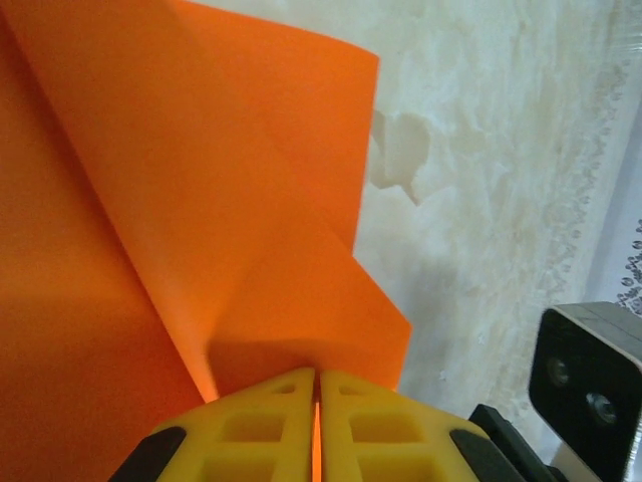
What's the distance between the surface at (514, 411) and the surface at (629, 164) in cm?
48.2 centimeters
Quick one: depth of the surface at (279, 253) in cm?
8.4 centimeters
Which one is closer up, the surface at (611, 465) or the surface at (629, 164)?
the surface at (611, 465)
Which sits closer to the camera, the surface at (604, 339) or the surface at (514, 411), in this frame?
the surface at (604, 339)
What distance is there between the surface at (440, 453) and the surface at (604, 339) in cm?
8.4 centimeters
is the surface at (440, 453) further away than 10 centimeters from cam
no
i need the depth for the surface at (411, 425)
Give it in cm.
6.8 centimeters
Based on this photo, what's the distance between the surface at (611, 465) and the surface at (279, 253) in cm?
11.4 centimeters
